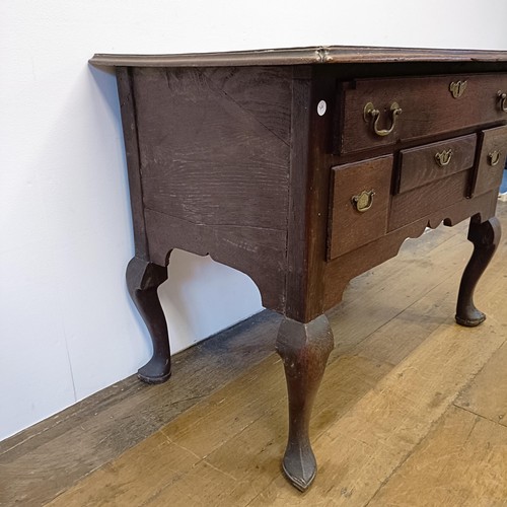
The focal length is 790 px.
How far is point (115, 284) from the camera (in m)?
1.949
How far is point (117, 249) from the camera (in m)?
1.925
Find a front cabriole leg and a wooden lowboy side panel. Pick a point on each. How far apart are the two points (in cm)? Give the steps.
Front cabriole leg: pixel (301, 390), depth ≈ 160.9 cm
Wooden lowboy side panel: pixel (216, 144), depth ≈ 158.6 cm
Offset across the image ≈ 52.8 cm
Depth offset = 160.9 - 158.6 = 2.3 cm
Straight-line distance = √(offset across the image² + depth offset²) = √(52.8² + 2.3²) = 52.9 cm
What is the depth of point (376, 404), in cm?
194.2
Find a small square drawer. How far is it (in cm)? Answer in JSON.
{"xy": [358, 204], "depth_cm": 154.9}
